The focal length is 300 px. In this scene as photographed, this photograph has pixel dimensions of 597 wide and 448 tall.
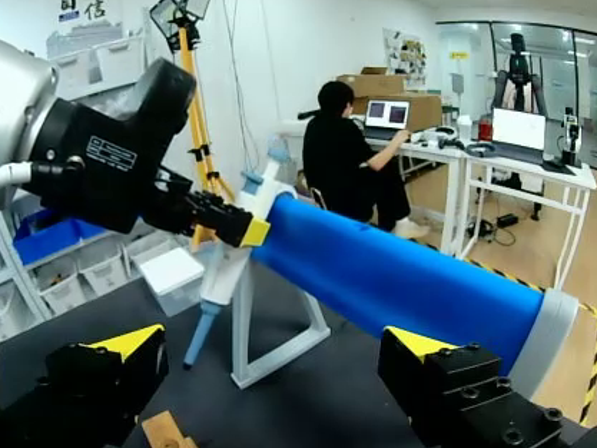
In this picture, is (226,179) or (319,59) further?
(319,59)

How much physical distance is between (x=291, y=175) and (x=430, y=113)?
5.892ft

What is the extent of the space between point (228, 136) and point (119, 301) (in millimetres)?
2108

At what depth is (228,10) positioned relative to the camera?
2.09m

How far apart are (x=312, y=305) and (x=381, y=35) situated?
4.24m

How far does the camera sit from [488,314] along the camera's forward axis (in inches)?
5.06

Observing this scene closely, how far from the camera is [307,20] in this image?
2.66 meters

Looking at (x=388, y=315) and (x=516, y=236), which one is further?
(x=516, y=236)

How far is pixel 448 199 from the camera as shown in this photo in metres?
1.59

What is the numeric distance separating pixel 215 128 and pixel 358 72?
2045 mm

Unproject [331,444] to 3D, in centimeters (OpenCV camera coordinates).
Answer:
(4.4, 25.8, 28.5)

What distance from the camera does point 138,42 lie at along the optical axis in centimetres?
134.7

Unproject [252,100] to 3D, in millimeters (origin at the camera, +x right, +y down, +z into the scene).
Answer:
(-397, -1103, 2529)

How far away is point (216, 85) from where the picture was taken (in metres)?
2.25

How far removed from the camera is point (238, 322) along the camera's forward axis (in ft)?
1.13

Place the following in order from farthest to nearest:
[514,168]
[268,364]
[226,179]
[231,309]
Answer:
1. [226,179]
2. [514,168]
3. [231,309]
4. [268,364]

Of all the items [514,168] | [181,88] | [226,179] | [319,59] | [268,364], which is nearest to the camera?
[181,88]

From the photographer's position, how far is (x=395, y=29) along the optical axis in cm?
363.3

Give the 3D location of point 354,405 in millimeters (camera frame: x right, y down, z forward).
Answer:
(75, 231, 332)

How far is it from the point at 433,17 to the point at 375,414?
6210 mm

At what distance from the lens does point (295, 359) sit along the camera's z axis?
0.41 meters

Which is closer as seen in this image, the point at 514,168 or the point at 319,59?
the point at 514,168

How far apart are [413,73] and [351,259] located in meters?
4.90
